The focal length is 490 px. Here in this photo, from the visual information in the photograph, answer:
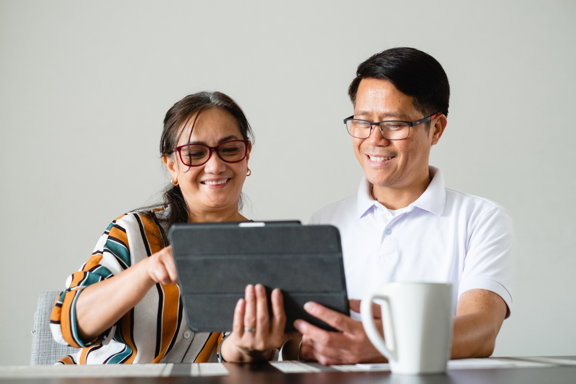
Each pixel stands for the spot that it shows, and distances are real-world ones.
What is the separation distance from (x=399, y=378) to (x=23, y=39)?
3200mm

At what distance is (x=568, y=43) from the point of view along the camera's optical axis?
308cm

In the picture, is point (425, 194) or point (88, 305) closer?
point (88, 305)

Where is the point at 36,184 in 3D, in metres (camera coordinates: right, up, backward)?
(-1.52, 0.05, -2.96)

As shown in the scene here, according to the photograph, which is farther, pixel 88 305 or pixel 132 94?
pixel 132 94

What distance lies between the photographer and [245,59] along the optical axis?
3.12 m

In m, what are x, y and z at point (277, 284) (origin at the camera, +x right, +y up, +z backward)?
(-0.02, -0.16, -0.83)

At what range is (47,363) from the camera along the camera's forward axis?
5.07 ft

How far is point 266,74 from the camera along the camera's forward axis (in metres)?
3.11

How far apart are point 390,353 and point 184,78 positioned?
2.69 metres

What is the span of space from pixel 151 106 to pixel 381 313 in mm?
2482

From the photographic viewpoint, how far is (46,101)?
9.90 ft

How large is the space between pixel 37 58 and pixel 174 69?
0.85m

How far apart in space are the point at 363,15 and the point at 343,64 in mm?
345

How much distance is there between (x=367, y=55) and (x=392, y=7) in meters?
0.36

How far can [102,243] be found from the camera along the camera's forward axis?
1349mm

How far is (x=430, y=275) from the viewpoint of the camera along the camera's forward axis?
1423 mm

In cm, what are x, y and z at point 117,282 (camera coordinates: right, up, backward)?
(-38, -20, -108)

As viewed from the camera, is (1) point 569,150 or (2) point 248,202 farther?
(1) point 569,150

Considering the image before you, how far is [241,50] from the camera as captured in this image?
313 cm

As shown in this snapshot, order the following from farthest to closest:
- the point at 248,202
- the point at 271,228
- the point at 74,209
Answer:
the point at 74,209
the point at 248,202
the point at 271,228

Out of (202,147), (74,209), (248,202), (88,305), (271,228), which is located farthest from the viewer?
(74,209)

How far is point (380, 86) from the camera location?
57.9 inches
